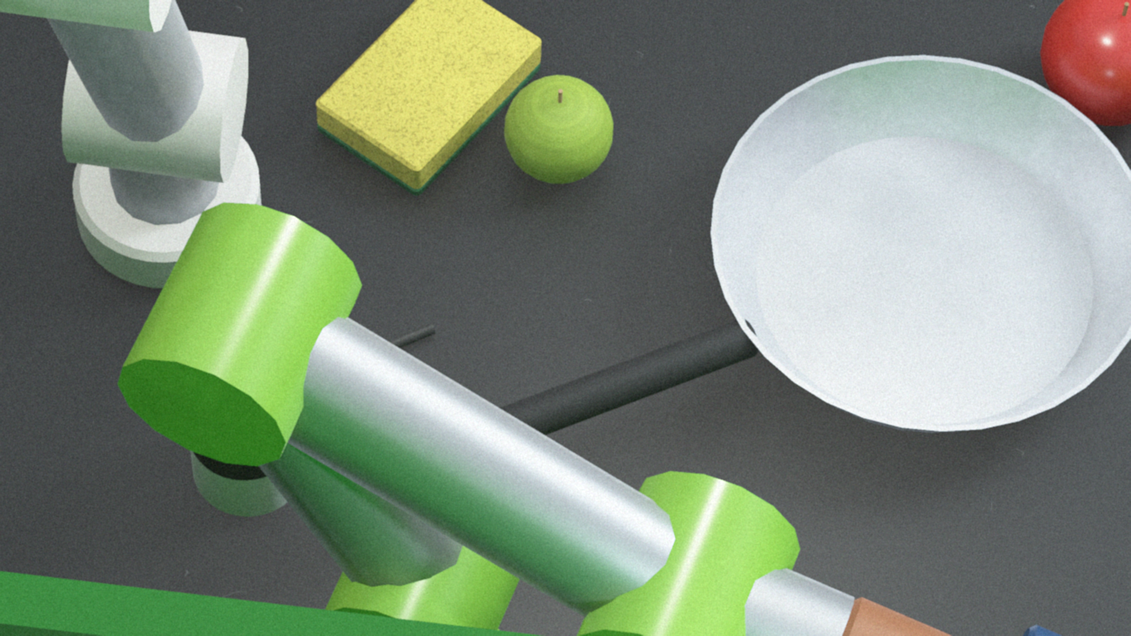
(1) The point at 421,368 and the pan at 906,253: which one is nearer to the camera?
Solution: The point at 421,368.
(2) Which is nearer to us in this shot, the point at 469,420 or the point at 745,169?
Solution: The point at 469,420.
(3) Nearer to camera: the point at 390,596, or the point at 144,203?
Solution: The point at 390,596.
